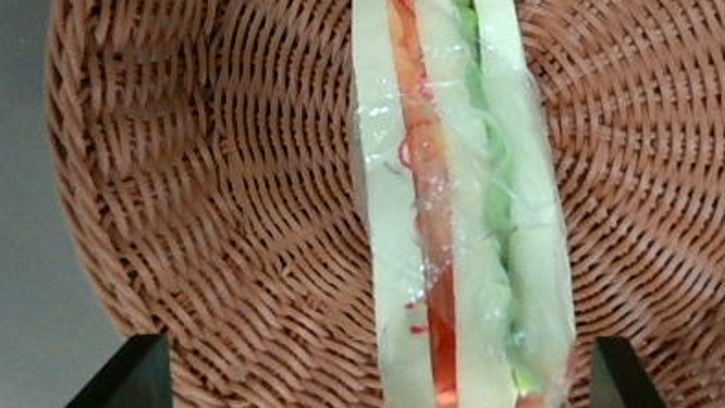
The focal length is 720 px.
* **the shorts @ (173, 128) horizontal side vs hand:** Not in view
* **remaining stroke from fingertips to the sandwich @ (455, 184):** 2.3cm
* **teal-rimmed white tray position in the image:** Not visible
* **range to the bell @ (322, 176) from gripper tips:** Bell not visible
